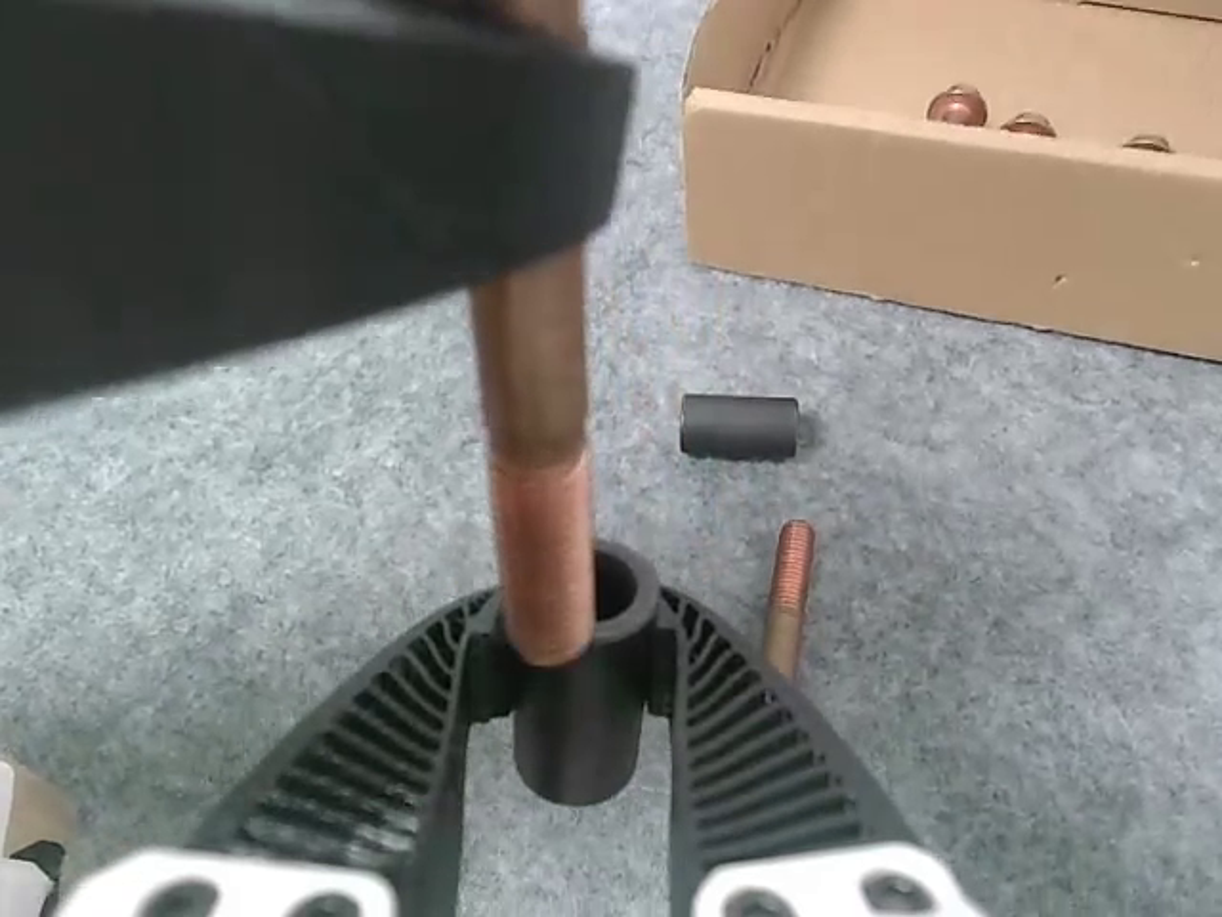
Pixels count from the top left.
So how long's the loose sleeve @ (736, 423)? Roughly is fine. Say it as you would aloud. three centimetres
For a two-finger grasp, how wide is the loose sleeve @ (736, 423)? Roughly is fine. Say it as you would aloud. two centimetres
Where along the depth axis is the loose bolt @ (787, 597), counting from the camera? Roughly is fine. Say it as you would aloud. twenty-three centimetres
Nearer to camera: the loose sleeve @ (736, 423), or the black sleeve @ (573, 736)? the black sleeve
